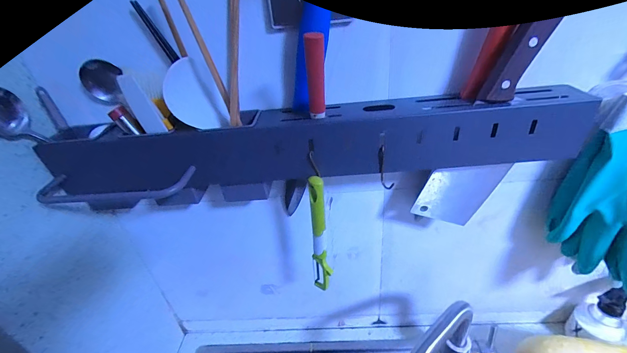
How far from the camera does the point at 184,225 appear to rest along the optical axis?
20.49 inches

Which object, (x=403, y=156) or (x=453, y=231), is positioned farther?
(x=453, y=231)

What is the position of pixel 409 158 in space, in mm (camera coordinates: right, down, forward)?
(104, -20, 315)

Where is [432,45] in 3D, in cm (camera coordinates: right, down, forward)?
(12.6, -13.9, 30.7)

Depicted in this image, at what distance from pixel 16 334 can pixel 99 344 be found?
0.126 m

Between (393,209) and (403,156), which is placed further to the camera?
(393,209)

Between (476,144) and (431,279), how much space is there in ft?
0.990

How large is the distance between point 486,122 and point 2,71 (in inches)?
18.28

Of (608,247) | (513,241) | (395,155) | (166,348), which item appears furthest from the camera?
(166,348)

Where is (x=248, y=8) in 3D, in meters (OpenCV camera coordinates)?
(-0.065, -0.166, 0.288)

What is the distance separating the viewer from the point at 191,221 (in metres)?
0.528

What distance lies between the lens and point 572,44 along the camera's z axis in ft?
0.990

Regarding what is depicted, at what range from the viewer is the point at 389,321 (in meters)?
0.585

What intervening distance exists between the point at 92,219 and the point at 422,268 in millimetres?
508

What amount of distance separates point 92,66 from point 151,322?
17.27 inches

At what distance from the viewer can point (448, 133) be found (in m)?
0.300

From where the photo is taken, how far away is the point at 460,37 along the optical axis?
0.300 m

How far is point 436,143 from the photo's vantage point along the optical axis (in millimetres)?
306

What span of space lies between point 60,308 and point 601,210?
675mm

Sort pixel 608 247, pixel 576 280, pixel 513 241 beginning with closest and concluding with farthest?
pixel 608 247
pixel 513 241
pixel 576 280

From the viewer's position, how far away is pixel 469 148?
0.308m

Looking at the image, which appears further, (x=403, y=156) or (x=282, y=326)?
(x=282, y=326)

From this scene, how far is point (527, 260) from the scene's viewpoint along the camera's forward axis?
18.60 inches
